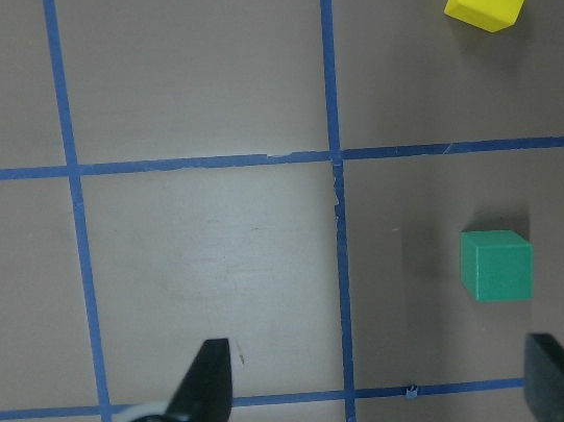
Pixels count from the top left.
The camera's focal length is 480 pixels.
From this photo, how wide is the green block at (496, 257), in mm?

62 millimetres

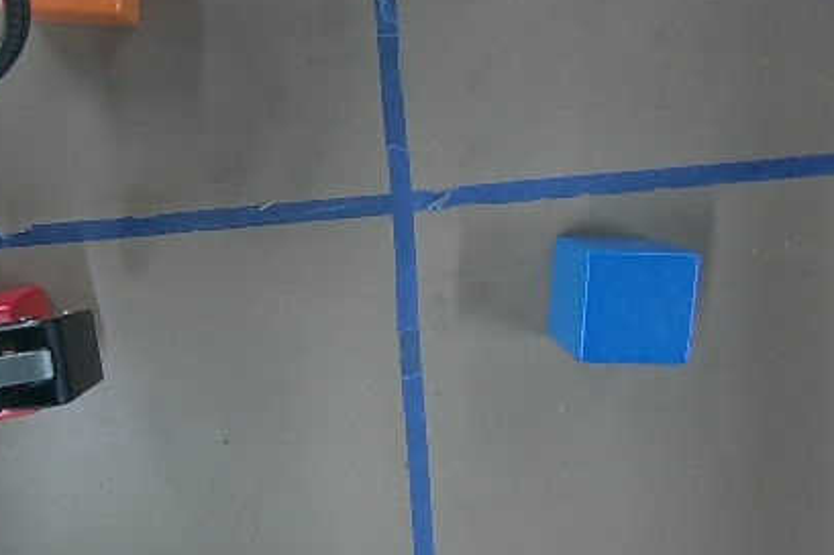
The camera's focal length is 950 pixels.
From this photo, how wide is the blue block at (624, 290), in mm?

62 millimetres

